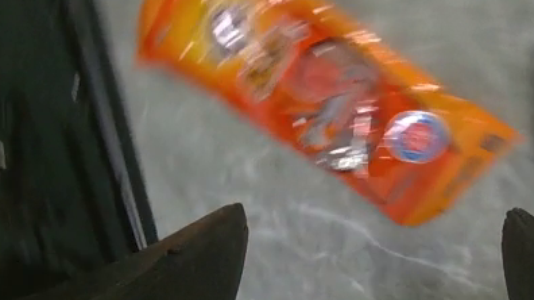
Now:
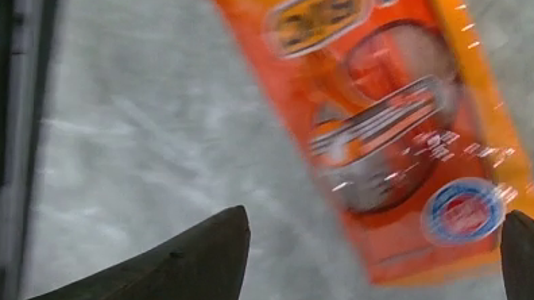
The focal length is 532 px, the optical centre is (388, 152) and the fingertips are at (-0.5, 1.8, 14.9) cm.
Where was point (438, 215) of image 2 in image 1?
[402, 146]
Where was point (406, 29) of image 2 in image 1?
[319, 46]
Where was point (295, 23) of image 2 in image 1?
[256, 76]
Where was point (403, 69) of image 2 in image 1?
[331, 69]
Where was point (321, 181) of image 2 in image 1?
[329, 170]
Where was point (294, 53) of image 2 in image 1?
[264, 94]
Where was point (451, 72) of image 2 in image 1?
[359, 56]
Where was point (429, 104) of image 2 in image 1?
[358, 82]
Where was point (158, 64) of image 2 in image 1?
[202, 153]
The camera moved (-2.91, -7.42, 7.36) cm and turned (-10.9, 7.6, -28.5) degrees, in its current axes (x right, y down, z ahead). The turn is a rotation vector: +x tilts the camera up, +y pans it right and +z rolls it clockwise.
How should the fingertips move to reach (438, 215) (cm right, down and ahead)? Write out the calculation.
Match in image 1: (402, 146)
Lens distortion: small
Without the rotation = (402, 146) rotated by (10.9, -7.6, 28.5) degrees = (360, 37)
Parallax in y = 37 - 215 = -178 px
Pixels from centre = 37 - 152 = -115 px
Depth = (focal length * move down - pixels from centre * move ahead) / parallax = (532 * (-7.42) - (-115) * 7.36) / (-178) = (-3947.44 - (-846.4)) / (-178) = -3101.04 / (-178) = 17.4 cm
Right of the camera = (x - centre x) * depth / focal length = (438 - 388) * 17.4 / 532 = 1.6 cm
Down from the camera = (y - centre y) * depth / focal length = (215 - 152) * 17.4 / 532 = 2.1 cm
Offset = (right, down, depth) - fingertips = (1.6, 2.1, 17.4) - (-0.5, 1.8, 14.9) = (2.1, 0.3, 2.5) cm
Between the fingers? no
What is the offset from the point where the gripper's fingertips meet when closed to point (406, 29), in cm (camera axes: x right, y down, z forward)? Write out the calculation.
Match in image 1: (319, 46)
Lens distortion: small
Without the rotation = (319, 46) rotated by (10.9, -7.6, 28.5) degrees = (332, -104)
Parallax in y = -104 - 29 = -133 px
Pixels from centre = -104 - 152 = -256 px
Depth = (focal length * move down - pixels from centre * move ahead) / parallax = (532 * (-7.42) - (-256) * 7.36) / (-133) = (-3947.44 - (-1884.16)) / (-133) = -2063.28 / (-133) = 15.5 cm
Right of the camera = (x - centre x) * depth / focal length = (406 - 388) * 15.5 / 532 = 0.5 cm
Down from the camera = (y - centre y) * depth / focal length = (29 - 152) * 15.5 / 532 = -3.6 cm
Offset = (right, down, depth) - fingertips = (0.5, -3.6, 15.5) - (-0.5, 1.8, 14.9) = (1.0, -5.4, 0.6) cm
Between the fingers? no
